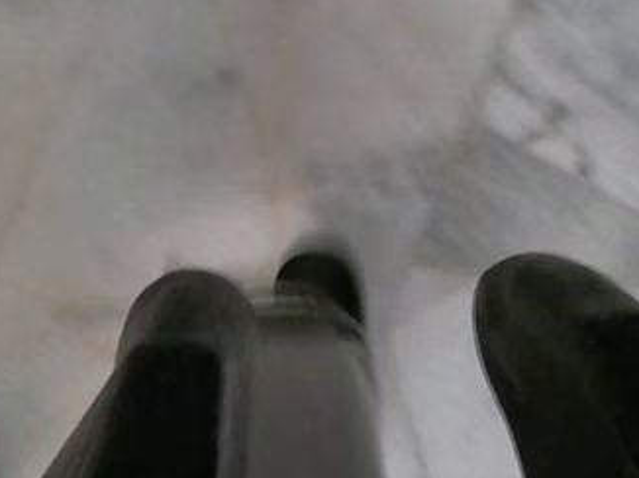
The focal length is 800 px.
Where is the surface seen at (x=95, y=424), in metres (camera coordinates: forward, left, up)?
(0.067, 0.020, -0.016)

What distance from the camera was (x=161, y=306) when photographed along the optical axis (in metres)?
0.082

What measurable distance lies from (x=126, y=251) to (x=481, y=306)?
0.563 m

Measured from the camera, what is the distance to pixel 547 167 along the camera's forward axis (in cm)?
64.0

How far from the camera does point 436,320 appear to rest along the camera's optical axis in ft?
2.077

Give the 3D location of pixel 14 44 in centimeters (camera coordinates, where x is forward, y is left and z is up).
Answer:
(64.3, 25.5, 16.3)

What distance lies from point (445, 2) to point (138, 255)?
0.323 metres

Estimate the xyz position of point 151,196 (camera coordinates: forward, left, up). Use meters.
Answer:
(0.636, 0.138, 0.034)

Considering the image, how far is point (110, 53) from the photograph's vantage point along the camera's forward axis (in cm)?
64.2

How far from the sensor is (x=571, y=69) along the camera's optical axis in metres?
0.645

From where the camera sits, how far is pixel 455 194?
638 mm

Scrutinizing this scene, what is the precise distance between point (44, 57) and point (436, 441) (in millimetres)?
449

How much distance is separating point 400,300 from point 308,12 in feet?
0.806

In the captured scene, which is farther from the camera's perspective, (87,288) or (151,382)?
(87,288)

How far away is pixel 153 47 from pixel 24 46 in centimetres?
11.0

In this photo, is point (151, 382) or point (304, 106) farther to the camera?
point (304, 106)

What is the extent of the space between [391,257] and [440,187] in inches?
2.71

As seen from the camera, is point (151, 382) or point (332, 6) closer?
point (151, 382)

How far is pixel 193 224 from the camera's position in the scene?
0.635m

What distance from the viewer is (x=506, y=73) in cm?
64.4

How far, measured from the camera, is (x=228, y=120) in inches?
25.16
